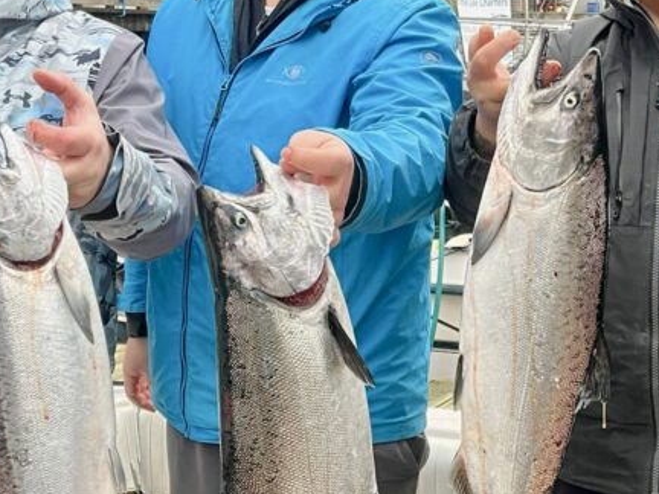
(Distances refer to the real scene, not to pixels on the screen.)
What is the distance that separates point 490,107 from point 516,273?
38 cm

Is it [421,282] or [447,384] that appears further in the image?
[447,384]

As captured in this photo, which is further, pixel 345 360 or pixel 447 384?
pixel 447 384

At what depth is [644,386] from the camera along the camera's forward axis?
2.30m

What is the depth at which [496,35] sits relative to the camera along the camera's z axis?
206cm

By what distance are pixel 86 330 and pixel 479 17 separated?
431 inches

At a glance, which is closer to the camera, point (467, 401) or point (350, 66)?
point (467, 401)

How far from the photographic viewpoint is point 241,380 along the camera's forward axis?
1.91 m

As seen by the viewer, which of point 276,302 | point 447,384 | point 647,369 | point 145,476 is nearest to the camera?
point 276,302

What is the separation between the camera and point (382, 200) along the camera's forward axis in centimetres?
205

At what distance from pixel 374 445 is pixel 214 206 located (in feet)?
3.06

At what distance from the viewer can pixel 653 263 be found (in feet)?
7.44

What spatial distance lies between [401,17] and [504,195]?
0.70 meters

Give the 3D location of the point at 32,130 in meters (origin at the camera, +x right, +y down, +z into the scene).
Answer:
(-0.50, -0.20, 1.92)

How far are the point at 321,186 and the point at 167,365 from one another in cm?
92

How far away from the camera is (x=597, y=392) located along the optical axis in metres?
2.01

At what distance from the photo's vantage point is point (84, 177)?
1.95 meters

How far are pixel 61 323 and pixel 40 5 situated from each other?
92cm

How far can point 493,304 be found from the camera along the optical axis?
1928 millimetres

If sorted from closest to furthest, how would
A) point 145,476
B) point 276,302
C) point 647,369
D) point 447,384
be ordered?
point 276,302 < point 647,369 < point 145,476 < point 447,384

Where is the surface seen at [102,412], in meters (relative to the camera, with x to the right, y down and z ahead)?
(-0.41, 0.30, 2.03)

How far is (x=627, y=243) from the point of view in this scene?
90.3 inches

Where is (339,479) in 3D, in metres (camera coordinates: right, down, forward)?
(0.02, 0.41, 1.97)
